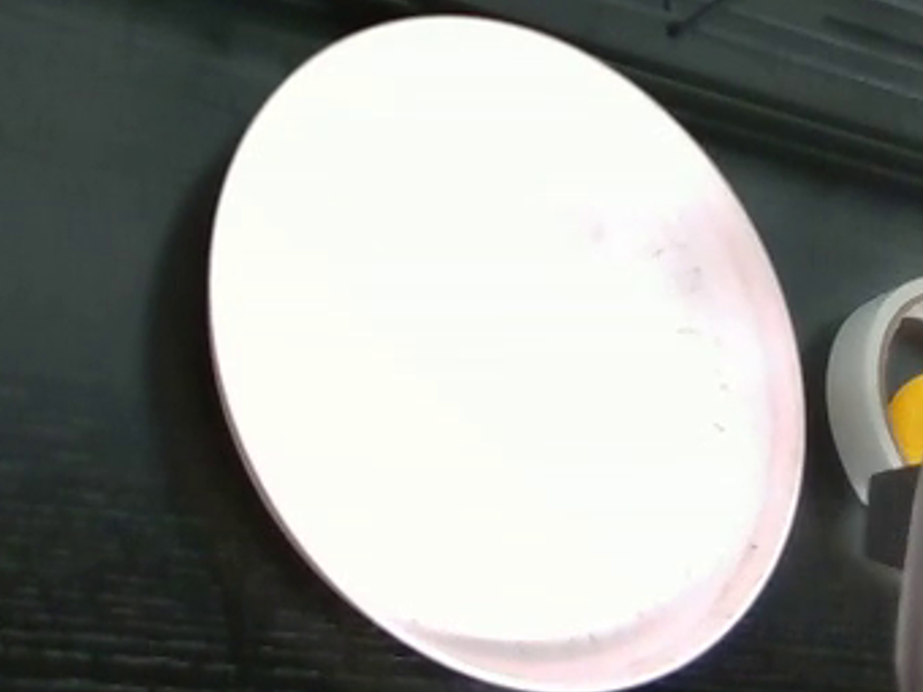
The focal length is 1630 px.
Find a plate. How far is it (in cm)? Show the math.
Location: (509, 375)
Opposite edges: (347, 42), (663, 673)
Size in pixels = √((663 - 347)² + (673 - 42)²) = 706 px
Real size ≈ 19.5 cm
Depth = focal length · real size / size in pixels = 1630 · 19.5 / 706 = 45.0 cm
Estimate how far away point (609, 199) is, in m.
0.521
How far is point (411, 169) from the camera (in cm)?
48.9
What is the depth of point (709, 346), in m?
0.514
